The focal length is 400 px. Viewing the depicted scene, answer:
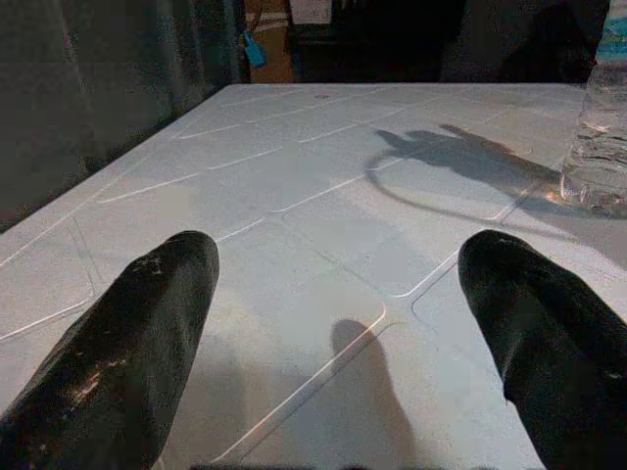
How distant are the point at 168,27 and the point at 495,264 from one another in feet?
1.840

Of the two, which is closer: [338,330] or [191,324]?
[191,324]

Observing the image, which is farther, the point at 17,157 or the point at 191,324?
the point at 17,157

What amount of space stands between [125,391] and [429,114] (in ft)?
1.717

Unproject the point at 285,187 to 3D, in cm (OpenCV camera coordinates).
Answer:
(-2.4, -3.8, 31.4)

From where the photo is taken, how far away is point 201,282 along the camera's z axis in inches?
3.60

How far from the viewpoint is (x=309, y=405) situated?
0.465 ft

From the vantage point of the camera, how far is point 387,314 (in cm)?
18.2

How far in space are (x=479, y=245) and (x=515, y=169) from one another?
0.922ft

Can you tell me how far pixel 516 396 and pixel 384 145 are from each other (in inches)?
13.83

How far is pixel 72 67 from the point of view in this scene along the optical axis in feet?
1.091

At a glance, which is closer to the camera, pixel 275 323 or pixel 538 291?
pixel 538 291

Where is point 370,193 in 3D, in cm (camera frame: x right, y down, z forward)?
(4.1, -3.2, 30.1)

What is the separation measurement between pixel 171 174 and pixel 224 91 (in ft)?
1.325

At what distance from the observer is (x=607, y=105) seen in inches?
9.77

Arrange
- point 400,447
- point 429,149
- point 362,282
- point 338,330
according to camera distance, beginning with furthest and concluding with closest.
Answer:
point 429,149 > point 362,282 > point 338,330 > point 400,447

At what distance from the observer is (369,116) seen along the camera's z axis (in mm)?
517

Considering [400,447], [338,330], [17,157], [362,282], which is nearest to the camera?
[400,447]

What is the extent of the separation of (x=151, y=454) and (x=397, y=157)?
13.32 inches

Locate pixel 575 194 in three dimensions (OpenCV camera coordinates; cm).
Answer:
(18.0, -2.8, 27.5)

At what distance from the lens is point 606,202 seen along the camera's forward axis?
26.6cm

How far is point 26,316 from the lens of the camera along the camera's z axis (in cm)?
18.7

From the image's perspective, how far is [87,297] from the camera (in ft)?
0.654
